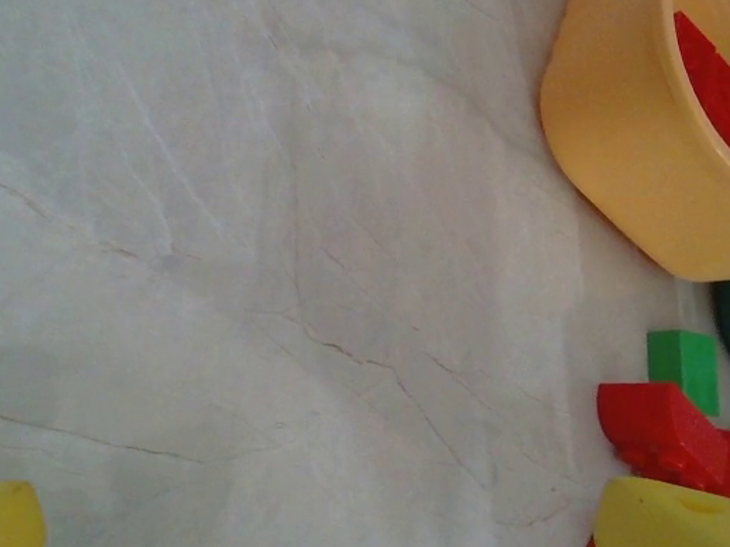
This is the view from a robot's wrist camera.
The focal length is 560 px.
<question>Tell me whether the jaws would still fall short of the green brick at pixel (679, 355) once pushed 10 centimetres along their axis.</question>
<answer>Yes</answer>
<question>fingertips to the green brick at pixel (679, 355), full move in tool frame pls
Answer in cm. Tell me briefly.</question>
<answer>You'd move 16.8 centimetres right, 6.1 centimetres down and 14.7 centimetres forward.</answer>
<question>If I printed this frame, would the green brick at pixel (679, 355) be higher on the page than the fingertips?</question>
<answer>Yes.</answer>
